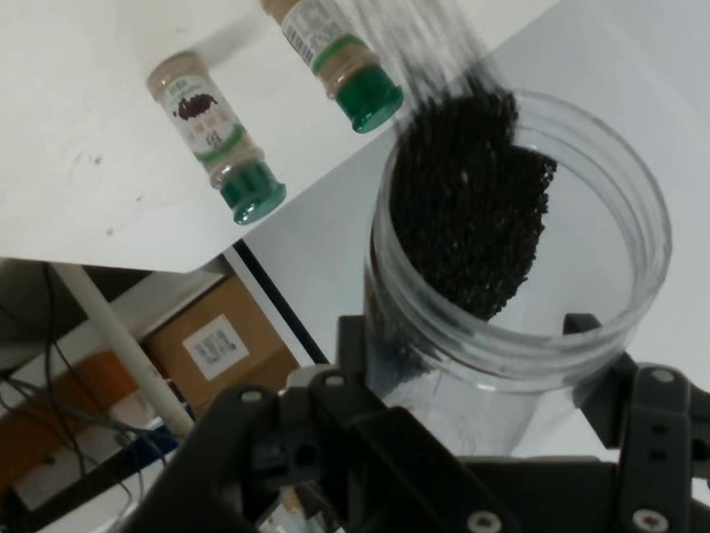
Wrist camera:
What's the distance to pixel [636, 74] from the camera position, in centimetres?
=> 98.7 centimeters
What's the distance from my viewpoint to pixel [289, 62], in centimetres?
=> 51.8 centimeters
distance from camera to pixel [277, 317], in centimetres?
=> 105.1 centimeters
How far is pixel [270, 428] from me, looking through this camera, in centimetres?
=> 13.8 centimeters
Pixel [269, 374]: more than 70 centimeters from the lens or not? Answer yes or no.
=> Yes
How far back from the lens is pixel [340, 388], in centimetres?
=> 14.2 centimeters
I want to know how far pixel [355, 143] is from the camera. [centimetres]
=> 81.2 centimeters
